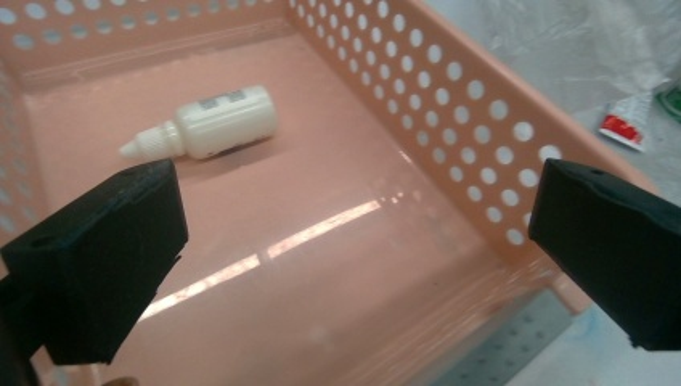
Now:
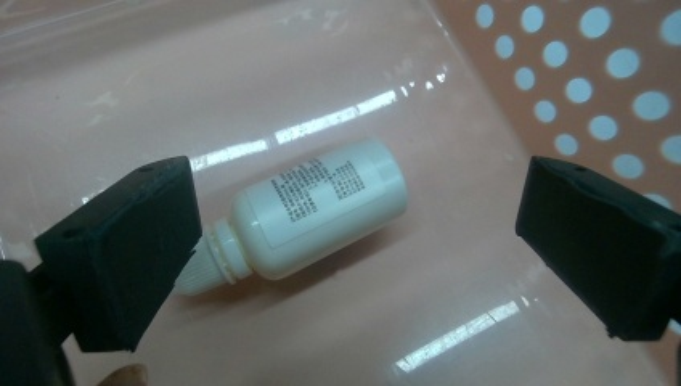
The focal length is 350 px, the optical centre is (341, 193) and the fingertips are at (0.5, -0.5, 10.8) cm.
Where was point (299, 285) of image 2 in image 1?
[216, 173]
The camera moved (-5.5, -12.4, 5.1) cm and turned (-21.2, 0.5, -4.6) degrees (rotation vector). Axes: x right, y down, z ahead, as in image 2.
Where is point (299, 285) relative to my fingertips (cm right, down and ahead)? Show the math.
In image 1: (216, 173)
Lens distortion: small
Without the rotation = (216, 173) rotated by (21.2, -0.5, 4.6) degrees = (207, 22)
Shift in y = 22 − 285 = -263 px
Pixels from centre = 22 − 193 = -171 px
Depth = (focal length × move down − pixels from centre × move ahead) / shift = (350 × (-12.4) − (-171) × 5.1) / (-263) = (-4340 − (-872.1)) / (-263) = -3467.9 / (-263) = 13.2 cm
Right of the camera = (x − centre x) × depth / focal length = (299 − 341) × 13.2 / 350 = -1.6 cm
Down from the camera = (y − centre y) × depth / focal length = (285 − 193) × 13.2 / 350 = 3.5 cm
Offset = (right, down, depth) − fingertips = (-1.6, 3.5, 13.2) − (0.5, -0.5, 10.8) = (-2.1, 4.0, 2.4) cm
Between the fingers? no
